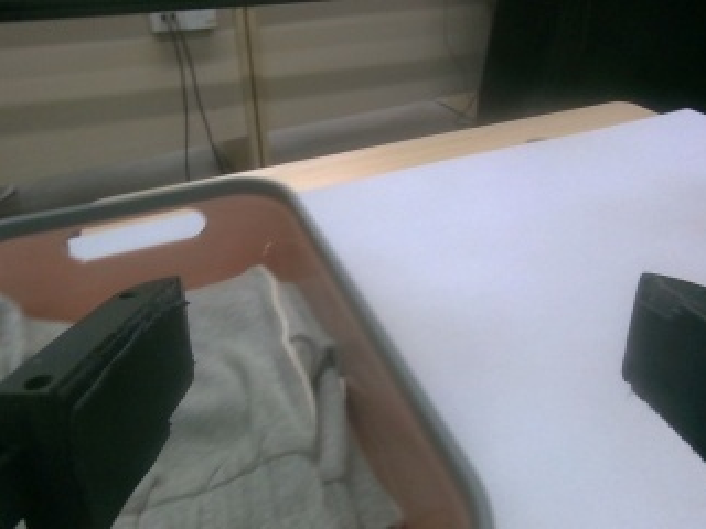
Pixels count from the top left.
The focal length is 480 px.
If I drew a straight line from point x=87, y=364 to the cloth near x=245, y=406, how long would it be? Reply in plain English.
Answer:
That's roughly 16.7 centimeters.
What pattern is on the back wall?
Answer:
Horizontal bands
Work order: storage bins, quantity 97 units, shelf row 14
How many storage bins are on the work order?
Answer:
The work order lists 97 units.
I'm trying to figure out how much farther back point x=451, y=100 is than point x=87, y=364. Any idea? Reply in plain English.
Answer:
About 180.5 centimeters.
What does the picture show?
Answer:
A gripper's dark jaws are above a bin holding folded grey fabric, beside a white surface on a table.
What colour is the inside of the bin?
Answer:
The inside of the bin is reddish-brown.
Where along the depth axis is the cloth near x=245, y=406, counting from the camera? Reply in plain English.
Answer:
22.4 centimeters.
